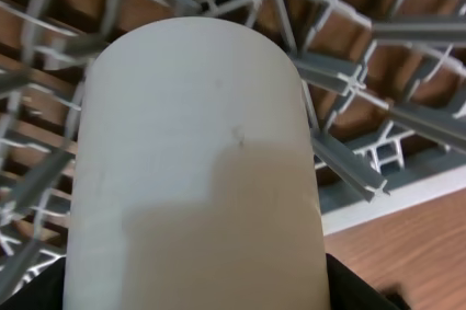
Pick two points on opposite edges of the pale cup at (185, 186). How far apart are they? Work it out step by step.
Actual size ~ 5.8 cm
Endpoints: (74, 186), (316, 186)
Size in pixels = 316 - 74 = 242 px
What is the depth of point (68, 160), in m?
0.233
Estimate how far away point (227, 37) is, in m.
0.086
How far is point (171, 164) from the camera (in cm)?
7.3
